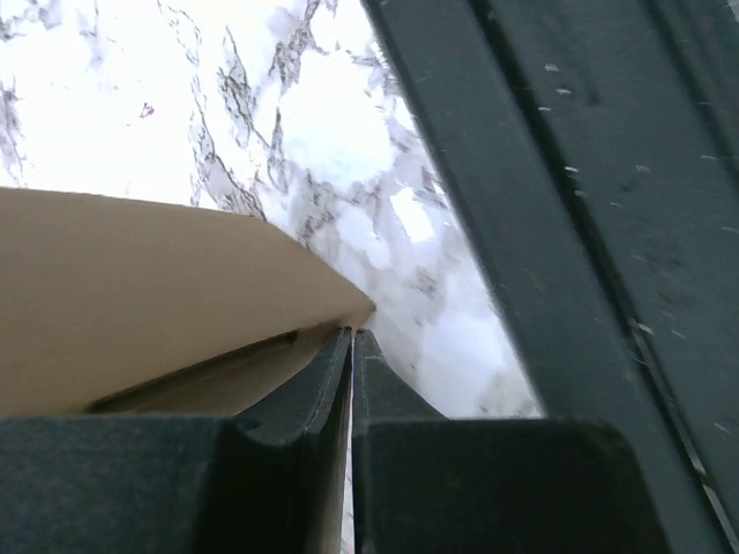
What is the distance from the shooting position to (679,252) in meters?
0.136

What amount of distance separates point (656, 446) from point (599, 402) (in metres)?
0.021

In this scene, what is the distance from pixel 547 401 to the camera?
0.153 meters

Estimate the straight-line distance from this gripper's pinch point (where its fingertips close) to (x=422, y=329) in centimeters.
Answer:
2.9

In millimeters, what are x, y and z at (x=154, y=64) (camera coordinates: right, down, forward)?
(-98, -98, 201)

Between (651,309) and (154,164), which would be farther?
(154,164)

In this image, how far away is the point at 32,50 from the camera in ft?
0.745

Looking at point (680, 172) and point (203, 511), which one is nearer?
point (203, 511)

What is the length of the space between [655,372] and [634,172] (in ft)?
0.207

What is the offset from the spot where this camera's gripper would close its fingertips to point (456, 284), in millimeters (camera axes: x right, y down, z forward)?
(36, -18, 11)

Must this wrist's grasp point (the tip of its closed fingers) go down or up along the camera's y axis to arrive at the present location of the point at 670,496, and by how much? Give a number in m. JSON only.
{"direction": "down", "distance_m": 0.049}

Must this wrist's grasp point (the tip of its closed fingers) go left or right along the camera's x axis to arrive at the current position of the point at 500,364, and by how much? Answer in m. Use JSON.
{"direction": "right", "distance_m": 0.051}

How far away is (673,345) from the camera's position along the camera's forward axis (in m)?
0.139

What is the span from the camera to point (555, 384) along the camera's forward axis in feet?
0.497

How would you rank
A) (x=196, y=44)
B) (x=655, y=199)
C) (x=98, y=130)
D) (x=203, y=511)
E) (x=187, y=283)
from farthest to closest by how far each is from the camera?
1. (x=98, y=130)
2. (x=196, y=44)
3. (x=655, y=199)
4. (x=187, y=283)
5. (x=203, y=511)

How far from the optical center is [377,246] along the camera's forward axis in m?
0.170

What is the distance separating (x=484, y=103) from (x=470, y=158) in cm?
1.9

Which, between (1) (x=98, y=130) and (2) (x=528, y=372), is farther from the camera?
(1) (x=98, y=130)

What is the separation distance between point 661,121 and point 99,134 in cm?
23.3

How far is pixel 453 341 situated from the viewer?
162 millimetres

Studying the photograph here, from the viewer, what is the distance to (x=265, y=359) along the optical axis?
4.75 inches

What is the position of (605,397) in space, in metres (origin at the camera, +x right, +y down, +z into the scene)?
(0.076, 0.038, 0.147)

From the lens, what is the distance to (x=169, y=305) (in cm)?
10.4

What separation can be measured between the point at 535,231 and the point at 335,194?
7.4 centimetres

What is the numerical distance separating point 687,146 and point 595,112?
0.093ft

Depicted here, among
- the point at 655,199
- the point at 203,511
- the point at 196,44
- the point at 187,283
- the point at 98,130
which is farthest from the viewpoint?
the point at 98,130

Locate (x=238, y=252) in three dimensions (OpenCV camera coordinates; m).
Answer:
(-0.043, -0.010, 0.147)
